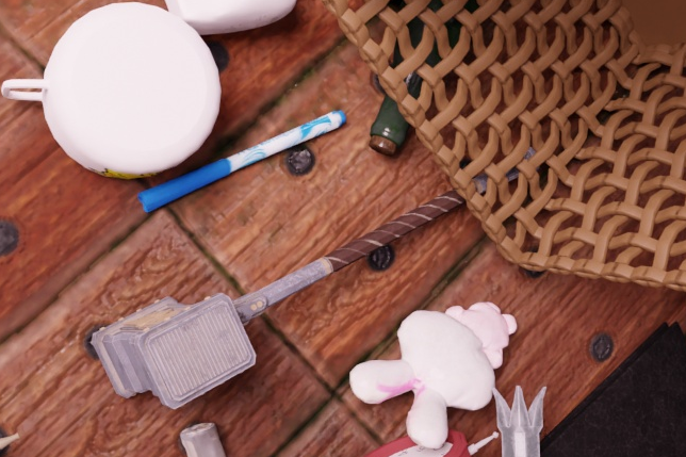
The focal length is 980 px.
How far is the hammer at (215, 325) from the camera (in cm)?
60.4
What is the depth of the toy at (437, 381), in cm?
63.3
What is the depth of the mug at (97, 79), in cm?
54.7
